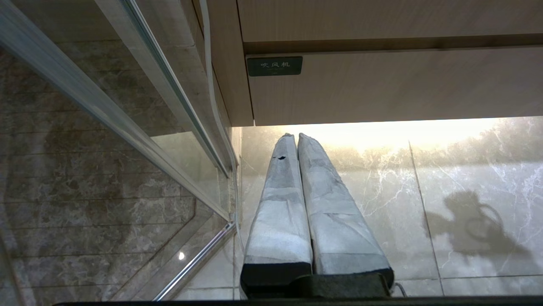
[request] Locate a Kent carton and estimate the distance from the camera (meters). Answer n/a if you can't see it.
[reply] n/a
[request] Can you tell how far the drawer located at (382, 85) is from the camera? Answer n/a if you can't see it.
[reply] 0.58 meters
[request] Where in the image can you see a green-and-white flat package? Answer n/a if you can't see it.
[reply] n/a
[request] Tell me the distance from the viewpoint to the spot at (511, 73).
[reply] 0.55 meters
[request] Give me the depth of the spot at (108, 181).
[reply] 0.88 meters
